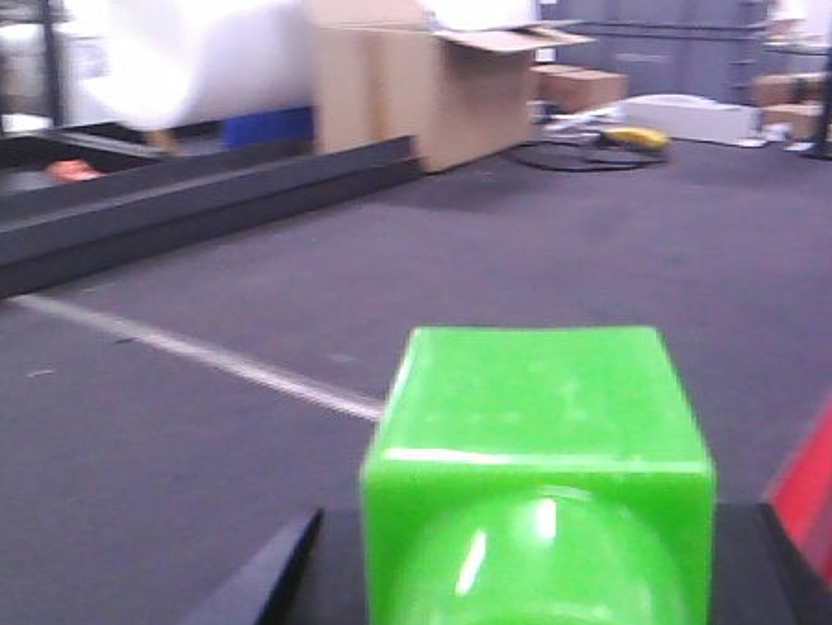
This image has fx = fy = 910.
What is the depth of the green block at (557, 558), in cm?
9.2
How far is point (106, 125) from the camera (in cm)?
191.1
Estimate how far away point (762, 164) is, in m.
1.87
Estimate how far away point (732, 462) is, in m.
0.76
